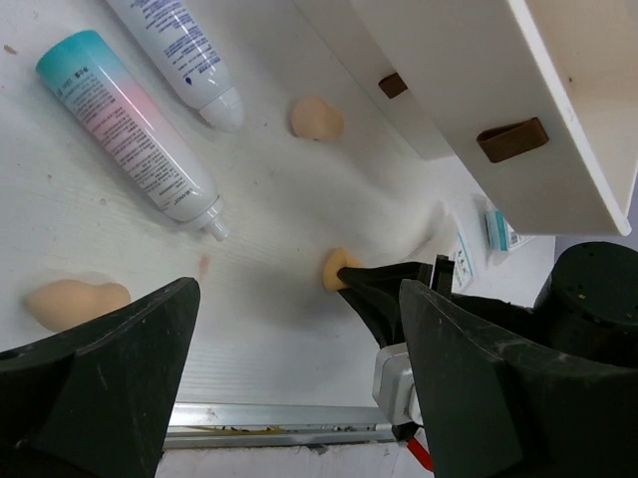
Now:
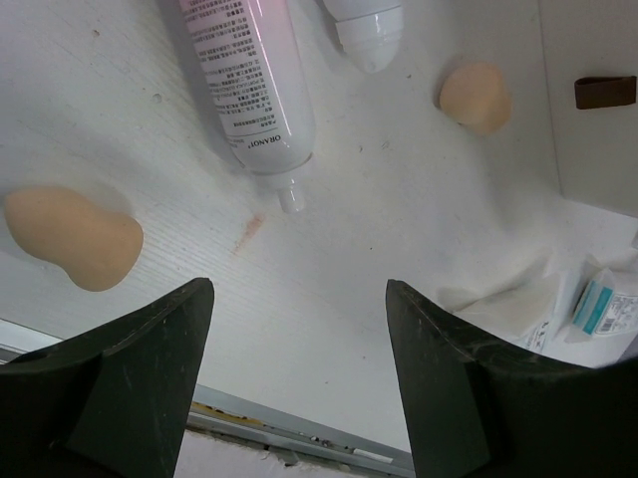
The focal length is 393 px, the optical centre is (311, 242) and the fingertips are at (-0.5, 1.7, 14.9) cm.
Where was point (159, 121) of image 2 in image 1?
[110, 216]
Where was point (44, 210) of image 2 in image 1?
[57, 296]
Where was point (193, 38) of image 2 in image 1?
[113, 153]
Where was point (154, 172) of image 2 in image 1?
[119, 252]
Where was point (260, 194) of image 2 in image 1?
[198, 238]
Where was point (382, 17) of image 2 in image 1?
[224, 96]
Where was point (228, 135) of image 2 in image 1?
[158, 204]
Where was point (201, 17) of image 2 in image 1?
[113, 139]
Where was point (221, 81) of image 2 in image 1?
[140, 171]
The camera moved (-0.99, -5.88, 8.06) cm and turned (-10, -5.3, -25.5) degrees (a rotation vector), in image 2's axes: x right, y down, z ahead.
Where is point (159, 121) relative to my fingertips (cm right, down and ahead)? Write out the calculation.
In image 1: (110, 216)
Lens distortion: small
Corrected for the turn = (110, 216) rotated by (10, 5.3, 25.5) degrees = (191, 72)
Shift in y = 72 - 121 = -49 px
Pixels from centre = 72 - 242 = -170 px
Depth = (focal length · move down - pixels from centre · move ahead) / shift = (393 · (-5.88) - (-170) · 8.06) / (-49) = (-2310.84 - (-1370.2)) / (-49) = -940.64 / (-49) = 19.2 cm
Right of the camera = (x - centre x) · depth / focal length = (159 - 311) · 19.2 / 393 = -7.4 cm
Down from the camera = (y - centre y) · depth / focal length = (121 - 242) · 19.2 / 393 = -5.9 cm
Offset = (right, down, depth) - fingertips = (-7.4, -5.9, 19.2) - (-0.5, 1.7, 14.9) = (-6.9, -7.6, 4.3) cm
Between the fingers? no
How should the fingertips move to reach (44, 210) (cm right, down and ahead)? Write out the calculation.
In image 1: (57, 296)
Lens distortion: small
Corrected for the turn = (57, 296) rotated by (10, 5.3, 25.5) degrees = (118, 126)
Shift in y = 126 - 210 = -84 px
Pixels from centre = 126 - 242 = -116 px
Depth = (focal length · move down - pixels from centre · move ahead) / shift = (393 · (-5.88) - (-116) · 8.06) / (-84) = (-2310.84 - (-934.96)) / (-84) = -1375.88 / (-84) = 16.4 cm
Right of the camera ≈ -11.3 cm
Down from the camera ≈ -1.4 cm
Offset = (right, down, depth) - fingertips = (-11.3, -1.4, 16.4) - (-0.5, 1.7, 14.9) = (-10.8, -3.1, 1.5) cm
Between the fingers? no
